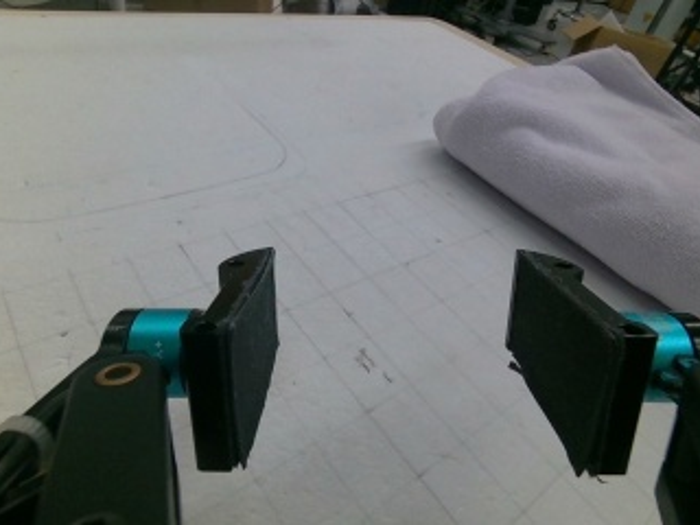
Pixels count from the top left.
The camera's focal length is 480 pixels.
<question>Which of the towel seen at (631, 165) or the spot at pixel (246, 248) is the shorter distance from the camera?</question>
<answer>The spot at pixel (246, 248).</answer>
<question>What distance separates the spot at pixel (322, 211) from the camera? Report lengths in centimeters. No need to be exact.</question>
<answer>22 cm.</answer>
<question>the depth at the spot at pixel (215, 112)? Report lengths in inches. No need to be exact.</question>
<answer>11 in.</answer>
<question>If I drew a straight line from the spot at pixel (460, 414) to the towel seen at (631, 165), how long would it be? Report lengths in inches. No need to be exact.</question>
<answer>6 in.</answer>
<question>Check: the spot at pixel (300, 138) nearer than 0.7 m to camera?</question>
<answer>Yes.</answer>
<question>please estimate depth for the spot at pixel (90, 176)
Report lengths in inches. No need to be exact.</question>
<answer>8 in.</answer>
